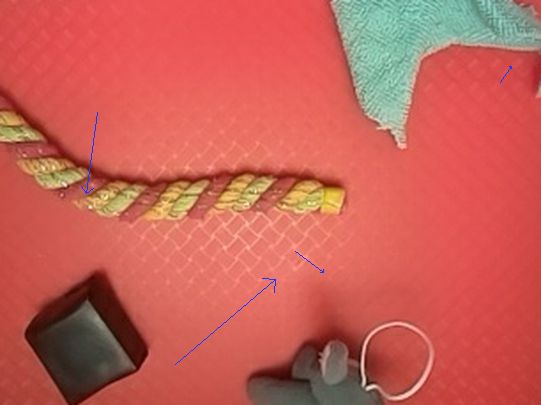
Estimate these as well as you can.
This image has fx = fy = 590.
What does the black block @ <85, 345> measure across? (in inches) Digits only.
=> 1.8
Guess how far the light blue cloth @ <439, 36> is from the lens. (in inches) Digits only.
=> 11.4
